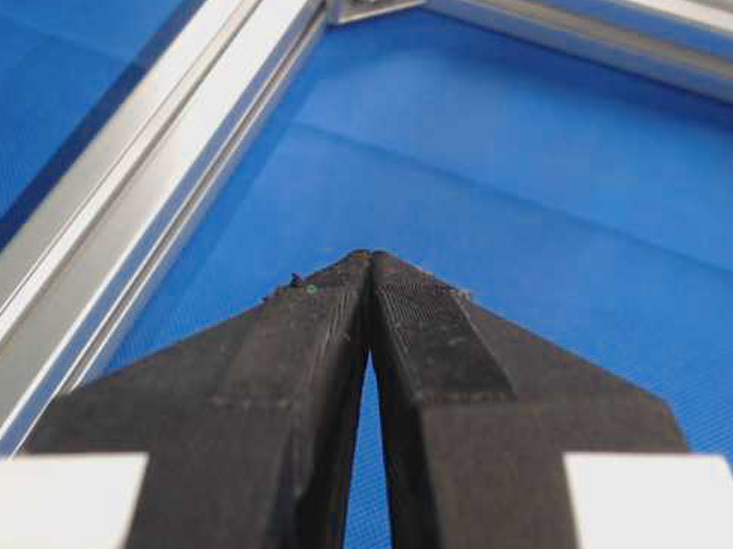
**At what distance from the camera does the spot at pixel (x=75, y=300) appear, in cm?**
23.7cm.

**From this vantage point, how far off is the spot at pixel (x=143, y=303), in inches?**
Depth: 10.5in.

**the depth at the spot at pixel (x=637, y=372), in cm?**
It's about 26.9cm away.

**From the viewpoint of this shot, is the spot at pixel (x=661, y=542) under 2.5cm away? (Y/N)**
N

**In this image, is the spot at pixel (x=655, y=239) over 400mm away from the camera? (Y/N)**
N

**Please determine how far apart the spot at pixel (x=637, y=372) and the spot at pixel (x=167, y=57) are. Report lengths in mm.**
Somewhere around 170mm.

